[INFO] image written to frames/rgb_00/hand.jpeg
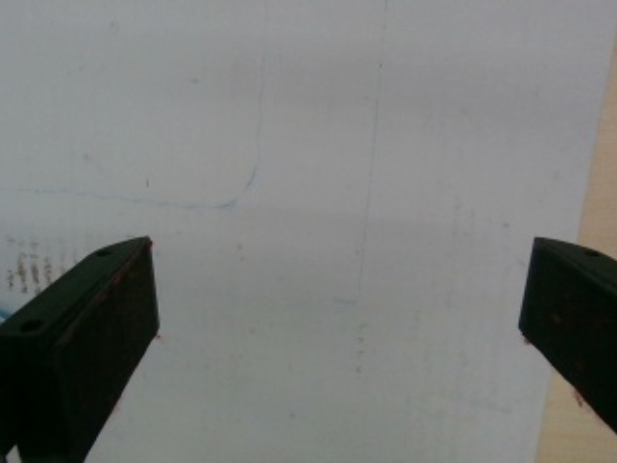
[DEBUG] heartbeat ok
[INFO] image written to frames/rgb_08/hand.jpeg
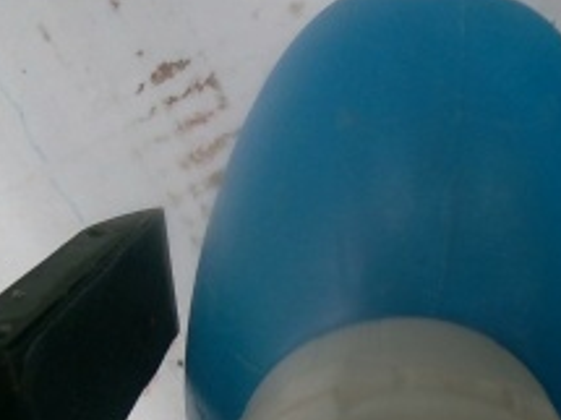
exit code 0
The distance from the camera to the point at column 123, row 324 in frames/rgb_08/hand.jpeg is 9 cm.
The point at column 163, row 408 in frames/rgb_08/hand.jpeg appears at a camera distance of 26 cm.
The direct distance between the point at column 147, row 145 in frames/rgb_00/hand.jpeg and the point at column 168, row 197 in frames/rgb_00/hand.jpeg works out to 3 cm.
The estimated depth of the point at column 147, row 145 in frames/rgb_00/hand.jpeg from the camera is 25 cm.
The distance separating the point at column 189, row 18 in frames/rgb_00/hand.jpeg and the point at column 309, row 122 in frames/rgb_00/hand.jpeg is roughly 9 cm.
